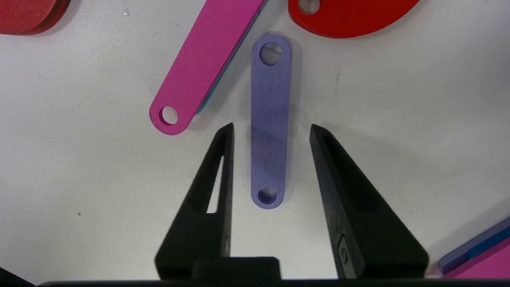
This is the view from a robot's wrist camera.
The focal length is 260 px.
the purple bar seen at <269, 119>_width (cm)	1.9
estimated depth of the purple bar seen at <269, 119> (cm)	12.7
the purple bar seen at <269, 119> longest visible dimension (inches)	3.5
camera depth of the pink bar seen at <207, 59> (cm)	11.6
